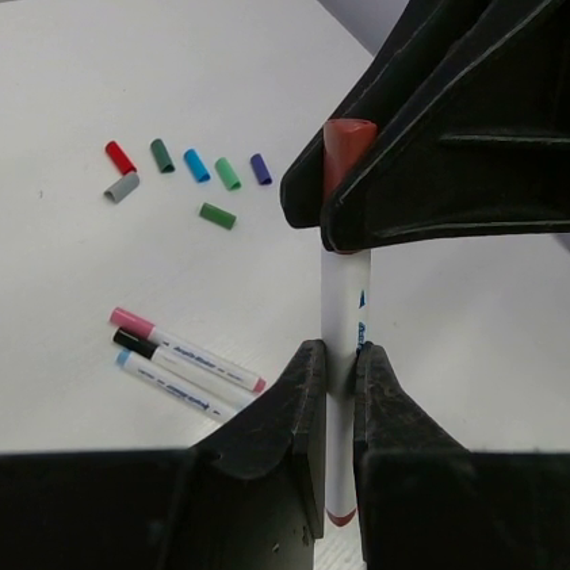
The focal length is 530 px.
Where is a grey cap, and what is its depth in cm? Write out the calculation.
Position in the image: (127, 182)
Endpoints: (109, 199), (137, 175)
Span in pixels = sqrt((137 - 109)^2 + (199 - 175)^2) = 37 px
Actual span: about 3.2 cm
Distance = focal length * actual span / span in pixels = 530 * 3.2 / 37 = 45.8 cm
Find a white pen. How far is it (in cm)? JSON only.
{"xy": [127, 360], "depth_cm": 37.1}
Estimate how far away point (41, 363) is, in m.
0.349
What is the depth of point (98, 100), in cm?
46.8
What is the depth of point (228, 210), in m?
0.475
